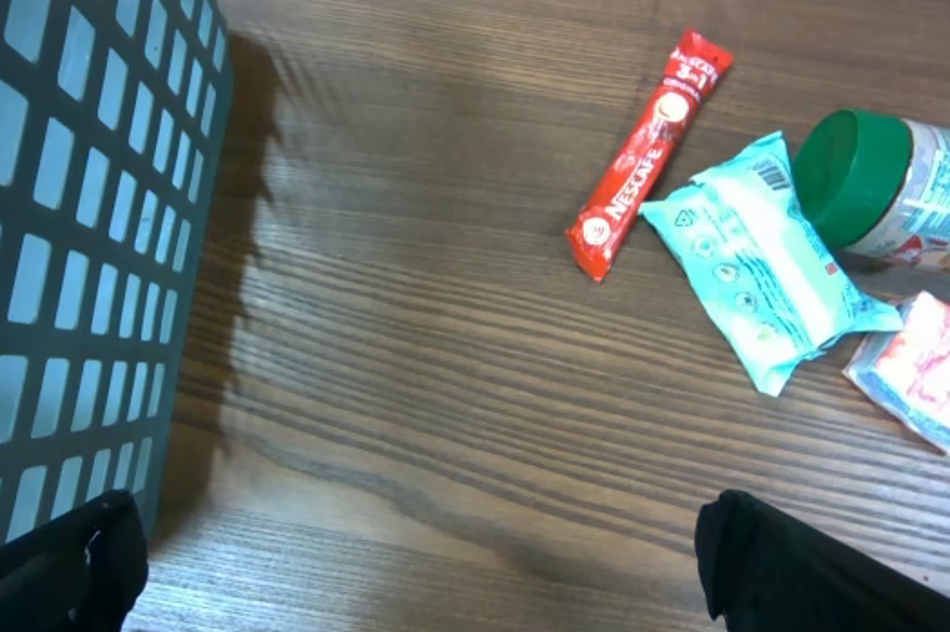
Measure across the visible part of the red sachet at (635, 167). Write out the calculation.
Real size ≈ 14.9 cm
Edges: (578, 264), (709, 44)
Size in pixels = √((709 − 578)² + (264 − 44)²) = 256 px
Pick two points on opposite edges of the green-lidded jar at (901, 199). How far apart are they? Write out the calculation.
Real size ≈ 6.6 cm
Edges: (887, 262), (918, 124)
Size in pixels = √((918 − 887)² + (262 − 124)²) = 141 px
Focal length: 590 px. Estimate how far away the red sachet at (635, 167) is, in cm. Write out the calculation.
Distance from the camera = focal length × real size ÷ size in pixels = 590 × 14.9 ÷ 256 = 34.3 cm
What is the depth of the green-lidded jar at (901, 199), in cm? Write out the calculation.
Distance from the camera = focal length × real size ÷ size in pixels = 590 × 6.6 ÷ 141 = 27.6 cm
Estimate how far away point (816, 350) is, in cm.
29.3
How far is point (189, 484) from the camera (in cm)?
33.1
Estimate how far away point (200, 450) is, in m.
0.33
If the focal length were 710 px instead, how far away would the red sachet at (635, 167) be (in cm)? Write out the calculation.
Distance from the camera = focal length × real size ÷ size in pixels = 710 × 14.9 ÷ 256 = 41.3 cm
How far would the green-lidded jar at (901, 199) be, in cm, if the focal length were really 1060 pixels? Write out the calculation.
Distance from the camera = focal length × real size ÷ size in pixels = 1060 × 6.6 ÷ 141 = 49.6 cm
